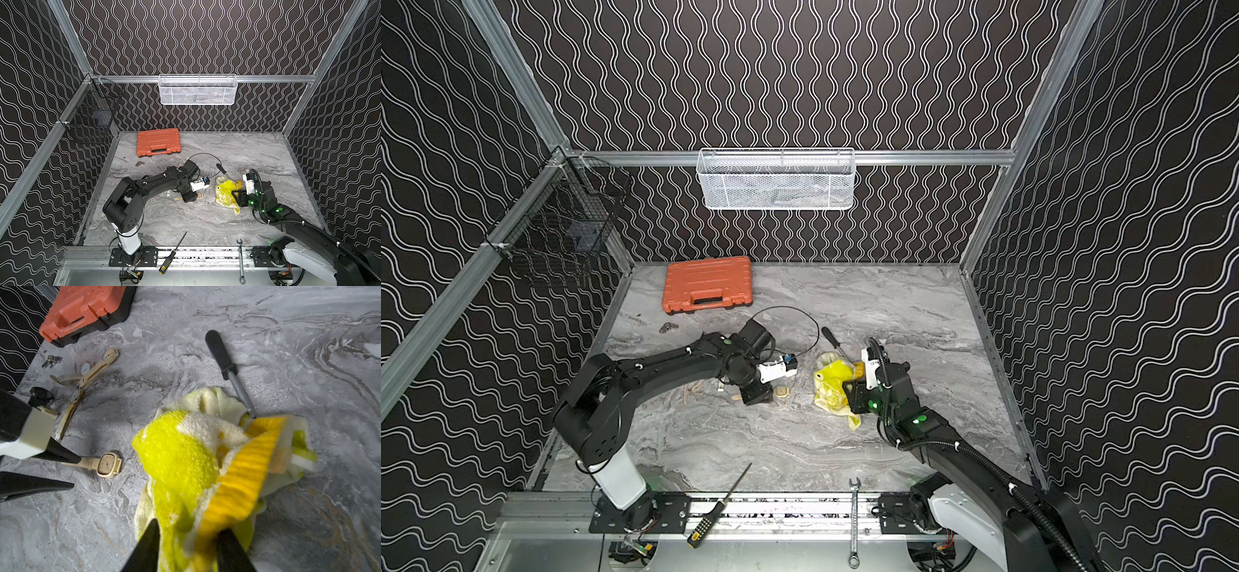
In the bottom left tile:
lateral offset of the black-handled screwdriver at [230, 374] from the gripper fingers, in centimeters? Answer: 5.0 to the right
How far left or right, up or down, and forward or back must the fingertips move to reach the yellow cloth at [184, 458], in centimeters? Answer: 0.4 to the left, 2.2 up, 3.3 forward
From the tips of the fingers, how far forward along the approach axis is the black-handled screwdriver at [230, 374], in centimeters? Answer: 14.9
